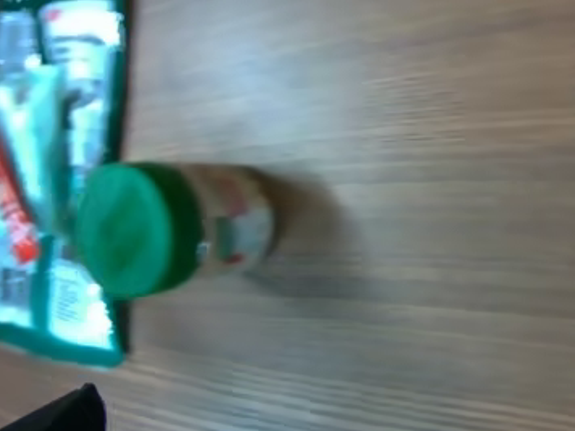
Prompt: Suppose a sheet of paper hides the photo's left half. Would most of the green lid be hidden?
Response: yes

Prompt: What sign is the green-lidded jar's horizontal offset from centre if rightward counts as positive, positive or negative?
Response: negative

Prompt: If this photo were flipped vertically, would the green lid appear on the left or right side of the gripper?
Response: left

